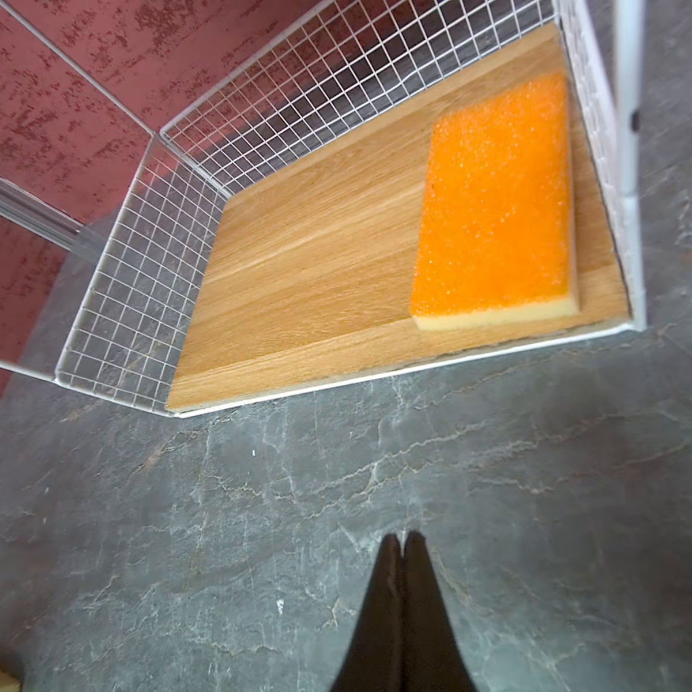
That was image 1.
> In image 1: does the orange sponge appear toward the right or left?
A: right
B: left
A: right
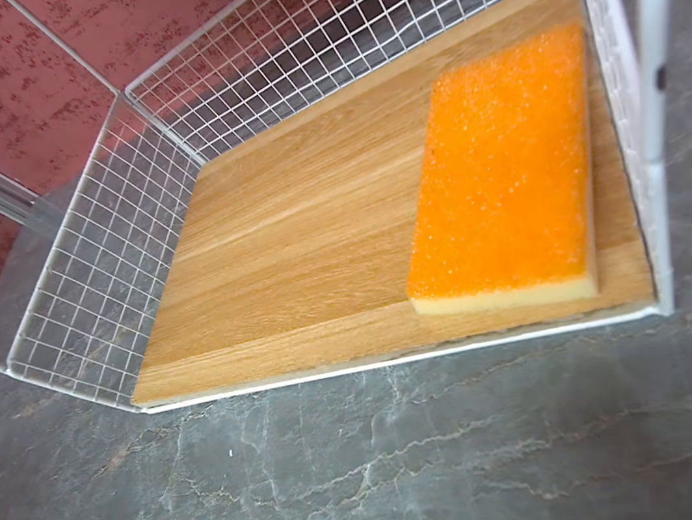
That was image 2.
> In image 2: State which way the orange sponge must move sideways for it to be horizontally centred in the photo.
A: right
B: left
B: left
